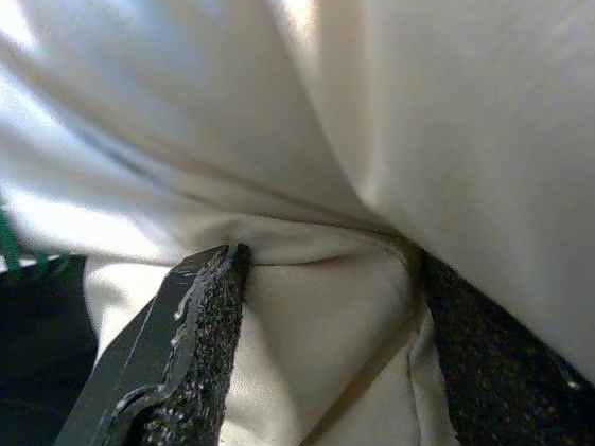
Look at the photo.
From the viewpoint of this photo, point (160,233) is 10.1 centimeters away.
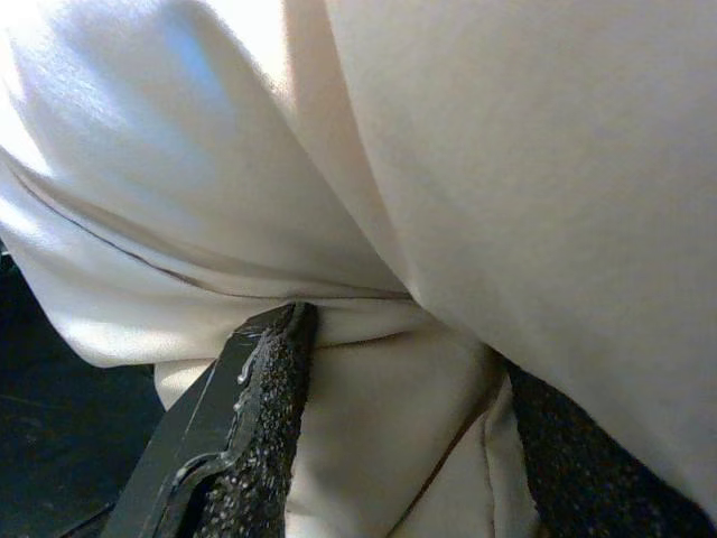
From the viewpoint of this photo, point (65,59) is 7.6 centimeters away.
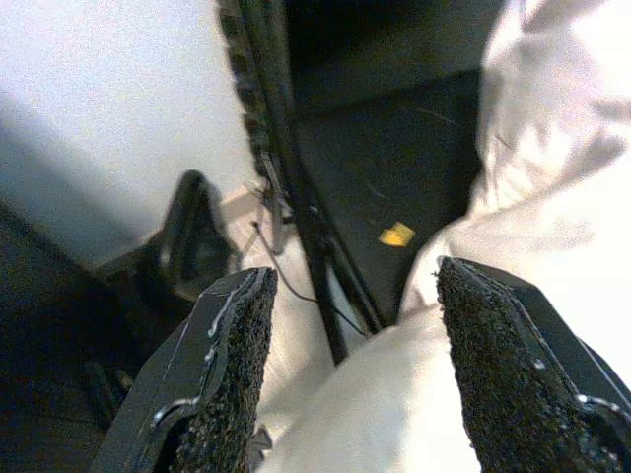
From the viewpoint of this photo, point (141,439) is 5.6 centimeters away.
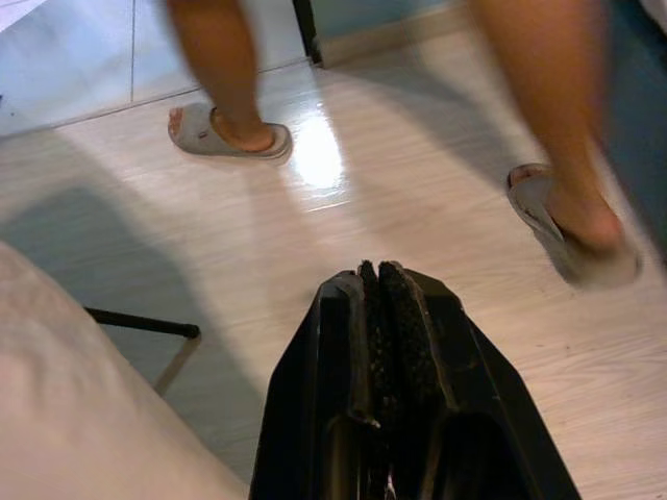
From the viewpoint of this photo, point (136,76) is 106.7 centimeters away.
